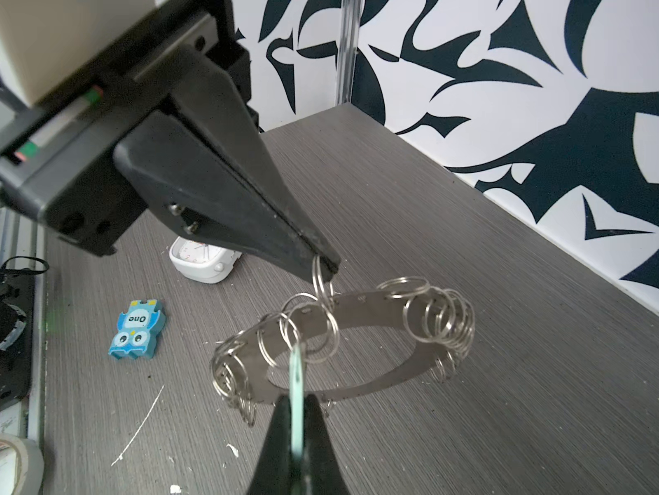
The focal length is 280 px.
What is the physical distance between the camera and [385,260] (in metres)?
0.43

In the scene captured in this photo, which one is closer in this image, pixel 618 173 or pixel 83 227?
pixel 83 227

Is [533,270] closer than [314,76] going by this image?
Yes

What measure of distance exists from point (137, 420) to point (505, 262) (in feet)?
1.72

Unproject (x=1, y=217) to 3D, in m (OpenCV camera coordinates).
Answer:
(-0.602, -0.053, 0.438)

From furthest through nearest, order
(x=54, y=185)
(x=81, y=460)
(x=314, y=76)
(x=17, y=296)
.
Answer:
(x=314, y=76) > (x=17, y=296) > (x=81, y=460) > (x=54, y=185)

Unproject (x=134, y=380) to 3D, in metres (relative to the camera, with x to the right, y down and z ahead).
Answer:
(-0.232, 0.148, 0.302)

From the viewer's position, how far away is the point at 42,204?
67 millimetres

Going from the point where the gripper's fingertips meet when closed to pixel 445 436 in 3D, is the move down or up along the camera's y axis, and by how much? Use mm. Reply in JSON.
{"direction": "down", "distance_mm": 131}

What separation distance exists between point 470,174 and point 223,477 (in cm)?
60.6

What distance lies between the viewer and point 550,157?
0.47 m

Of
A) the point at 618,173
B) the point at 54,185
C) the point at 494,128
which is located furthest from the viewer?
the point at 494,128

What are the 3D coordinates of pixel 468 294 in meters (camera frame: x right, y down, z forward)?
(0.189, 0.062, 0.407)

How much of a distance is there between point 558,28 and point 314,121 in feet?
1.42

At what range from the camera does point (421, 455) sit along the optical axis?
0.29 m

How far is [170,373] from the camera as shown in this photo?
1.018 feet

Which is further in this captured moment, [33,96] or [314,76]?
[314,76]

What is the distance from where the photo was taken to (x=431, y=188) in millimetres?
543

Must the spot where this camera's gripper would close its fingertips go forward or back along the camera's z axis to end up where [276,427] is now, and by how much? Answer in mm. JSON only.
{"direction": "back", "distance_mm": 19}

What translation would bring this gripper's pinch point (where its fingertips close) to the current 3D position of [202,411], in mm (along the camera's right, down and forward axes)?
(-130, 120, 198)

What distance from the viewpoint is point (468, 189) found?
545mm

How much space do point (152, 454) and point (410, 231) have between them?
1.435ft

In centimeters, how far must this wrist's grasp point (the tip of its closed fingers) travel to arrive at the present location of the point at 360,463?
24.2

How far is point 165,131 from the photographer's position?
0.265ft

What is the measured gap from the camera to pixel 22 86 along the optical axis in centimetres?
6.5

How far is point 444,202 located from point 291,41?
0.47m

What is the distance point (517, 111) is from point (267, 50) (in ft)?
1.63
